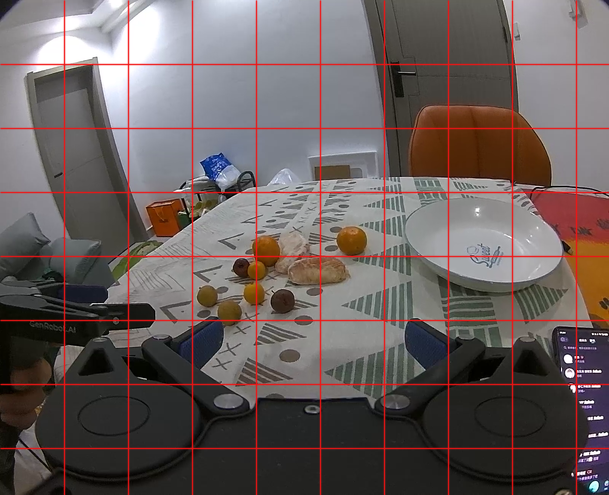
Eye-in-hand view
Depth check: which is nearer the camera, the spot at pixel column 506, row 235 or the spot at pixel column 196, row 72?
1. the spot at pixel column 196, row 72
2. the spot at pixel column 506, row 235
2
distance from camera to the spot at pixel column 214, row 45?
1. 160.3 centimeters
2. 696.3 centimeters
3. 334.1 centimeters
1
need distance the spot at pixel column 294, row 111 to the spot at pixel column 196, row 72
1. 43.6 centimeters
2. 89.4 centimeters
2
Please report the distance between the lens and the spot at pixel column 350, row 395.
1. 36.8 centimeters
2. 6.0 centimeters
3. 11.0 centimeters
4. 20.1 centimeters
4
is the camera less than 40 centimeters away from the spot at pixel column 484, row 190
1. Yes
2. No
2
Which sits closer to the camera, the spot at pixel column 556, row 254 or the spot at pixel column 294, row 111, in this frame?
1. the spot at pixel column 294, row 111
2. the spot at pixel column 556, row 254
2
